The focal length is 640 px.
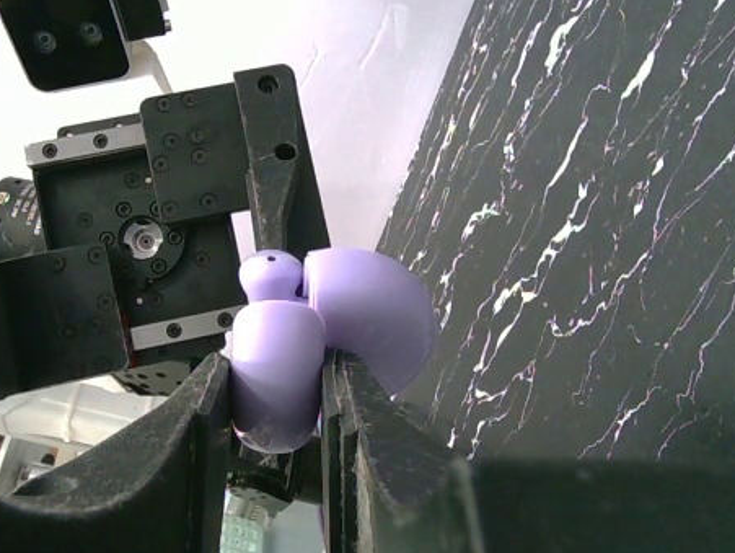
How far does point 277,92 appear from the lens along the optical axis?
233mm

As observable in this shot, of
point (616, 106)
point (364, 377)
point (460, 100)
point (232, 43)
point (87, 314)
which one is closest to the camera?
point (364, 377)

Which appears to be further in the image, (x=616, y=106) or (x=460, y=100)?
(x=460, y=100)

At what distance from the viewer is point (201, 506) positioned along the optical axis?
9.2cm

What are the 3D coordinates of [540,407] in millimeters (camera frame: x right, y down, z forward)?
(96, 73, 365)

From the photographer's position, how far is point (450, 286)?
21.18 inches

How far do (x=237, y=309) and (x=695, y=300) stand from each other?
0.192 meters

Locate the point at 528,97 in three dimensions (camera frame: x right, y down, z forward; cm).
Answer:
(12.2, -13.6, 50.0)

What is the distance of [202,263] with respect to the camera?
252 millimetres

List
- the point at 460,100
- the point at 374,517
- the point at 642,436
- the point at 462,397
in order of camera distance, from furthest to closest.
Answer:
1. the point at 460,100
2. the point at 462,397
3. the point at 642,436
4. the point at 374,517

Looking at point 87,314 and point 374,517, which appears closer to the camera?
point 374,517

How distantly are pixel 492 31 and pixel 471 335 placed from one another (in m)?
0.312

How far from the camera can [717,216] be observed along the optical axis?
0.283 metres

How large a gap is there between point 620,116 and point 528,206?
0.297 feet

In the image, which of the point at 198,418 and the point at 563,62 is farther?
the point at 563,62

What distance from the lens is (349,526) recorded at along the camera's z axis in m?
0.088

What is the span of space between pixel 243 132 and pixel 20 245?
10.5 cm

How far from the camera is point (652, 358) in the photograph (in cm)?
29.5

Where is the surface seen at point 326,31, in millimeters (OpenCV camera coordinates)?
(-47, -275, 724)

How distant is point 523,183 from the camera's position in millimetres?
466

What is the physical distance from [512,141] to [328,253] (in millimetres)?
393

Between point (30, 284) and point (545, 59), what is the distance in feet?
1.324

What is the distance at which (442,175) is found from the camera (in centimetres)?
63.8
